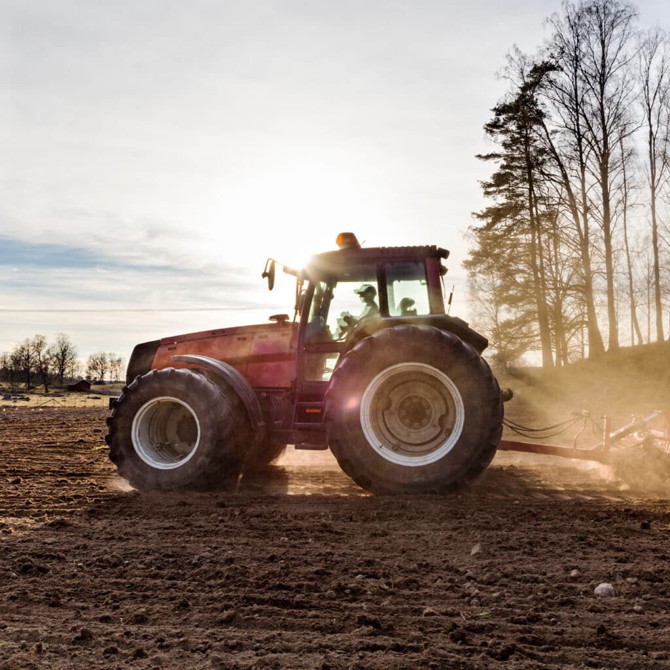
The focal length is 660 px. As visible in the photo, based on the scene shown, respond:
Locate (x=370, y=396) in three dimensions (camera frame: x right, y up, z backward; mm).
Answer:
(326, -560, -6055)

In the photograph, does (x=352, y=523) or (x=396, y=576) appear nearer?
(x=396, y=576)

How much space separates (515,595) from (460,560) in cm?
63

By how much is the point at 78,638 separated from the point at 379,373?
3.58 metres

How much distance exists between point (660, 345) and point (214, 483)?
20516mm

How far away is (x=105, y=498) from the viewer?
6.15 meters

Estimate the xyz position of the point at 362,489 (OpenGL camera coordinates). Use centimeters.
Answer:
(28, -158, -677)

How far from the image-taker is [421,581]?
146 inches

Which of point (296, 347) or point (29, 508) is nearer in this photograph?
point (29, 508)

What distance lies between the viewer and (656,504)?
5891 mm

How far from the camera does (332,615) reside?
10.7 ft

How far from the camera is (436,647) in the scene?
2.88 metres

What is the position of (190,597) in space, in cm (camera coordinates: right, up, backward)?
(-77, -140, -353)

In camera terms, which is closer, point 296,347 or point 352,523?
point 352,523

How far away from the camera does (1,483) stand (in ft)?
22.6

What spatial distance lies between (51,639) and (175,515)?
2.40m

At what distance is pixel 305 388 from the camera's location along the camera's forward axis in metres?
6.64

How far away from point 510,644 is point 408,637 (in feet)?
1.47

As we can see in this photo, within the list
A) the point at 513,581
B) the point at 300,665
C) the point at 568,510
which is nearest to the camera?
the point at 300,665

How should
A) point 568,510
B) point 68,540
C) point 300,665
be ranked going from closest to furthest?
point 300,665, point 68,540, point 568,510

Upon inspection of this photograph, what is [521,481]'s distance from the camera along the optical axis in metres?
7.38

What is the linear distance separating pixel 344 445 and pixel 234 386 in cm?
128

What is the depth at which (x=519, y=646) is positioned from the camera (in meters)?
2.88
